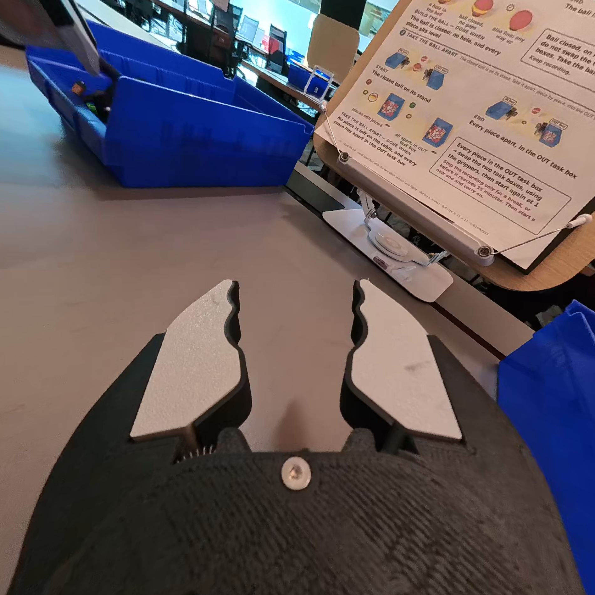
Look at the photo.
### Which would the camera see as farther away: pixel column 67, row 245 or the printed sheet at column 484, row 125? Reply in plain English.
The printed sheet at column 484, row 125.

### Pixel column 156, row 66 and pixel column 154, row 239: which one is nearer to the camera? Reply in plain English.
Closer: pixel column 154, row 239

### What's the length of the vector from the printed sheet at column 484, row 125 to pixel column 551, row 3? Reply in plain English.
About 0.126 m.

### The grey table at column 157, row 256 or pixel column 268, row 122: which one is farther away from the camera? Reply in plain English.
The more distant is pixel column 268, row 122.

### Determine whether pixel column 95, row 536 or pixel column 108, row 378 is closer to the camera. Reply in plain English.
It looks like pixel column 95, row 536 is nearer.

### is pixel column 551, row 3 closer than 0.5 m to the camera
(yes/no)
Yes

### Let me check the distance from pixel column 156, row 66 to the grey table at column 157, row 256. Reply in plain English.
About 0.345 m.

